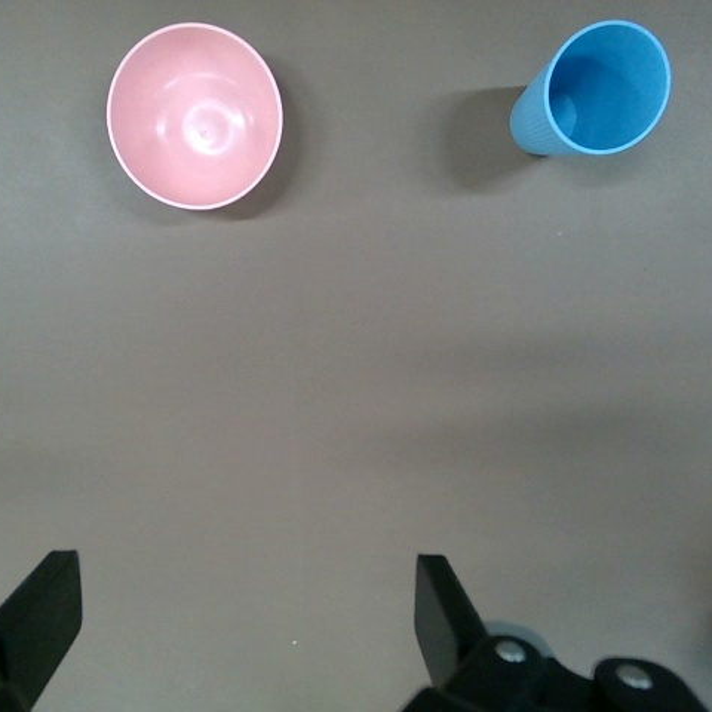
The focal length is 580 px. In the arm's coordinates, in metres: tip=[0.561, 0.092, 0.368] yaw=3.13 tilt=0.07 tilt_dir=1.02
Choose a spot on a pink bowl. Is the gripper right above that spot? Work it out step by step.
Pink bowl: at (193, 104)
Where the gripper would land: (291, 351)
Error right in the image ≈ -0.077 m
Error up in the image ≈ 0.211 m
Image right, in the arm's axes = (cos(yaw), sin(yaw)) = (cos(3.13), sin(3.13)) = (-1.000, 0.012)
Image up, in the arm's axes = (-sin(yaw), cos(yaw)) = (-0.012, -1.000)
Move = error right * image right + error up * image up = -0.077 * (-1.000, 0.012) + 0.211 * (-0.012, -1.000) = (0.074, -0.212) m
Target = tip + move = (0.561, 0.092) + (0.074, -0.212) = (0.635, -0.120) m
Distance to move = sqrt(0.074^2 + (-0.212)^2) = 0.225 m
Lined up (within 0.02 m)? 0.225 >= 0.02, so no
